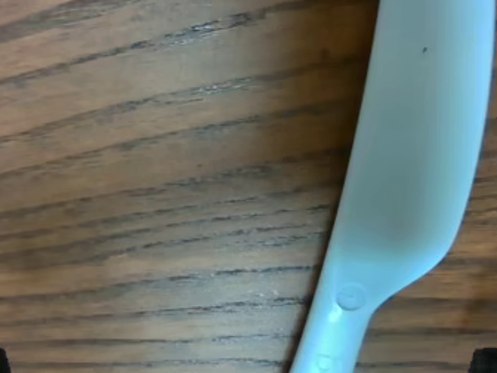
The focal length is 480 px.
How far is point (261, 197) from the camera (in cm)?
9.7
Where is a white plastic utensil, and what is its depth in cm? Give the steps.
Location: (414, 157)
Edges: (344, 193), (459, 223)
Apparent size = sqrt((459 - 344)^2 + (223 - 193)^2) = 119 px
Real size ≈ 2.3 cm
Distance from the camera = focal length * real size / apparent size = 480 * 2.3 / 119 = 9.3 cm
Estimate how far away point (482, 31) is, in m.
0.079
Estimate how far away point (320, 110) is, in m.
0.088
